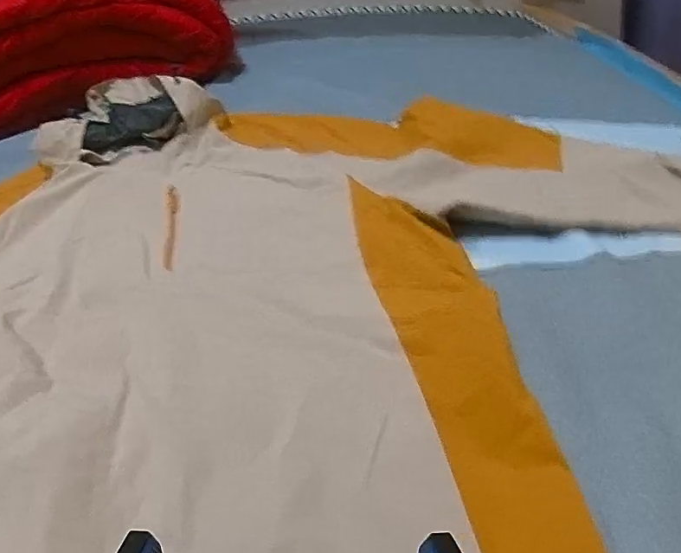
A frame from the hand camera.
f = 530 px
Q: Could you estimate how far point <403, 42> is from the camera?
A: 1.026 m
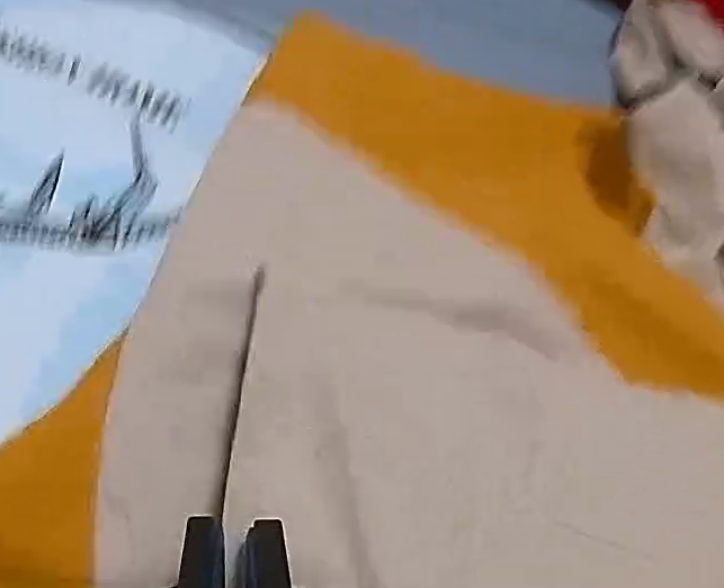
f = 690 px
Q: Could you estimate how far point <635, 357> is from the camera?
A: 0.247 m
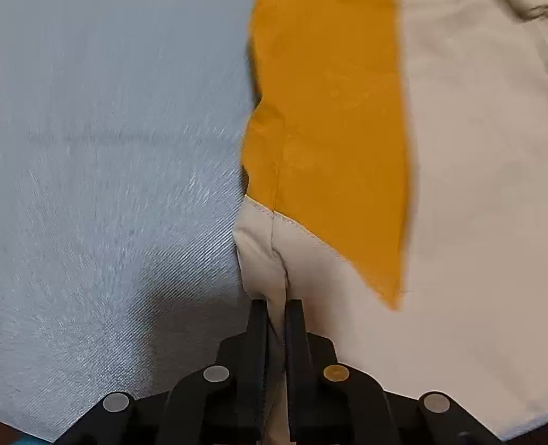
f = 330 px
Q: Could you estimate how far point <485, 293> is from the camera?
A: 0.162 m
